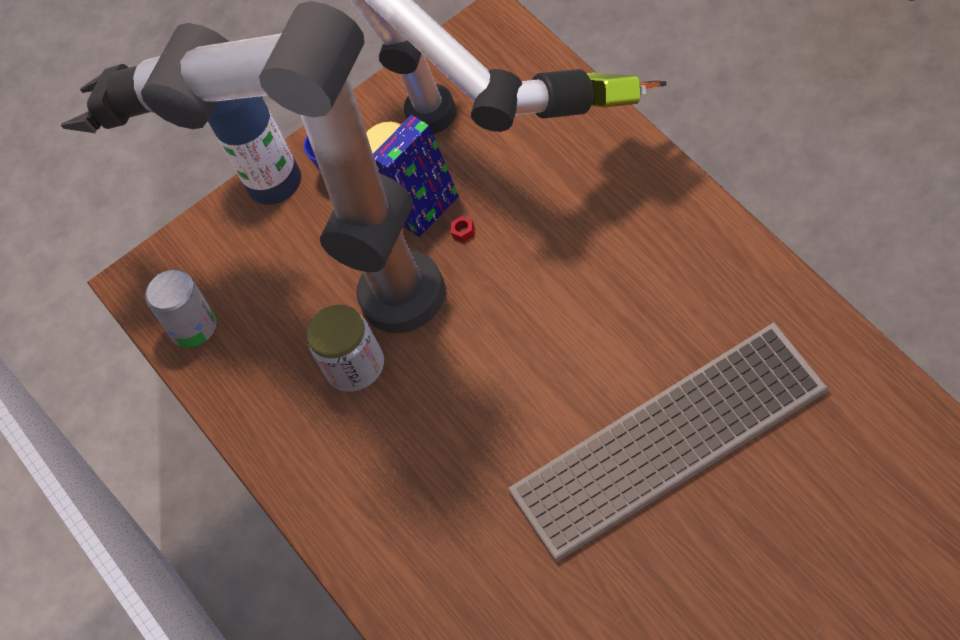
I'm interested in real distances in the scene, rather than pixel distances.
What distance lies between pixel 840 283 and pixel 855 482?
3.698ft

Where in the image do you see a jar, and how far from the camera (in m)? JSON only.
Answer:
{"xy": [344, 348], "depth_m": 2.933}

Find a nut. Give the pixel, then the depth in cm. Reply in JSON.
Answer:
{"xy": [460, 224], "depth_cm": 312.3}

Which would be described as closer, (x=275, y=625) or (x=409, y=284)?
(x=409, y=284)

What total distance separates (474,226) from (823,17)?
1.34m

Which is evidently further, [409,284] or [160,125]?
[160,125]

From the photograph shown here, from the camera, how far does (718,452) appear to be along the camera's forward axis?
9.235ft

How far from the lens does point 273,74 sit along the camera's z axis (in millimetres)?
2563

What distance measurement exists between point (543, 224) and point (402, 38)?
1.121ft

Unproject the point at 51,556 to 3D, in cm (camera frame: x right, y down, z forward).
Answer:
(-80.1, 44.2, 392.9)

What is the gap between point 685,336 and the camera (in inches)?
115.70

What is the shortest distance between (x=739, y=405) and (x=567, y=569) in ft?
1.06

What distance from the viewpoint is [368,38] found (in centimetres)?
442.6

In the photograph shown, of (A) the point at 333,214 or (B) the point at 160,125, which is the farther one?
(B) the point at 160,125

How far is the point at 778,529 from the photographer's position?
2.75m

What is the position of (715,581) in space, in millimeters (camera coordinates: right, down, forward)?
(306, 340, 2732)

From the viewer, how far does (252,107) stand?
3069 millimetres

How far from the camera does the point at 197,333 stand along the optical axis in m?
3.10

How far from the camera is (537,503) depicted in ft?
9.31
